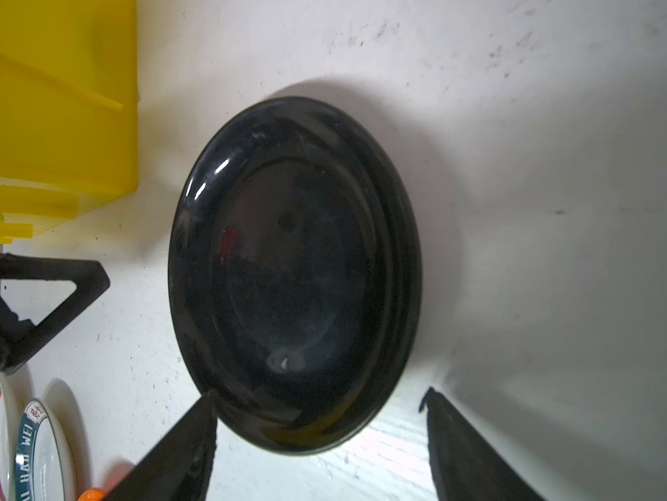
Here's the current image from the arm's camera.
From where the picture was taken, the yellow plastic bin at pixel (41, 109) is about 172 millimetres away.
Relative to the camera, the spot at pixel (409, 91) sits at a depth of 112 millimetres.
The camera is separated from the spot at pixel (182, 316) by 155 millimetres.
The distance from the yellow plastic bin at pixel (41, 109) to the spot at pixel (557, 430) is 303 millimetres.
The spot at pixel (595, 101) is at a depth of 85 millimetres.
